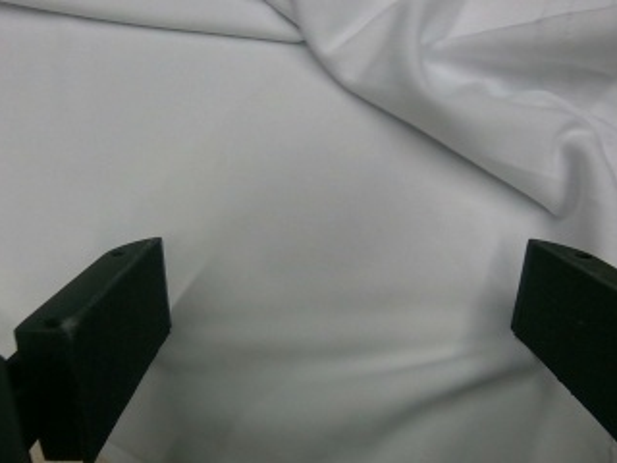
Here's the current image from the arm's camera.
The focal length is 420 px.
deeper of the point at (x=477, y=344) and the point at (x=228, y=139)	the point at (x=228, y=139)
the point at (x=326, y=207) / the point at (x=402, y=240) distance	0.022 metres
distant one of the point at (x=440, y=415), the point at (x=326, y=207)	the point at (x=326, y=207)
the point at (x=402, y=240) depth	0.112 metres
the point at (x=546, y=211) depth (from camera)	0.116 metres
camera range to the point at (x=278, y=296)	0.106 metres
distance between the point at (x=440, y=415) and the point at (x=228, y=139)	0.093 metres
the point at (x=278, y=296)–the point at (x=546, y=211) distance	0.077 metres
